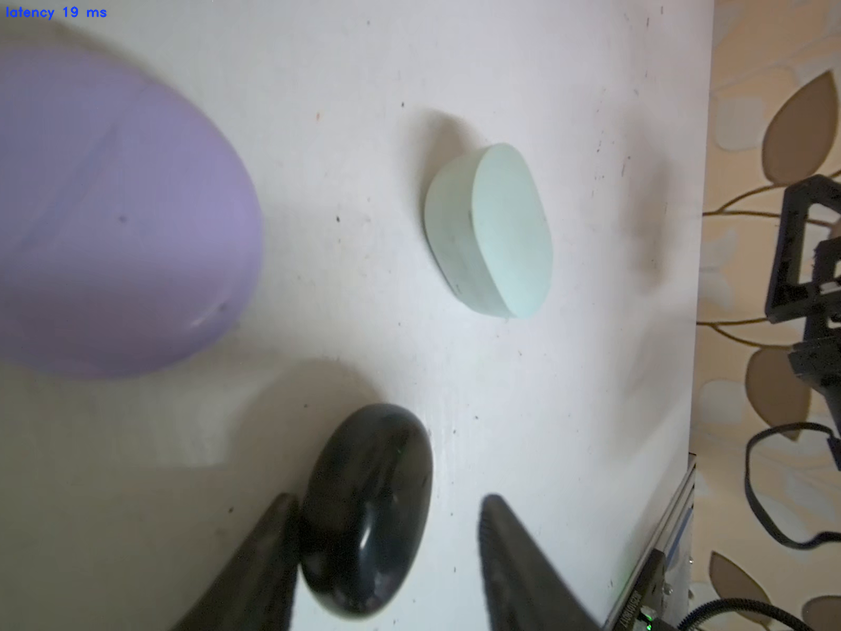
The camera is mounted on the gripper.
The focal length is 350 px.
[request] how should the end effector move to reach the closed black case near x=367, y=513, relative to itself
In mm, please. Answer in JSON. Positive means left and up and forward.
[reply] {"left_mm": 5, "up_mm": 12, "forward_mm": -7}
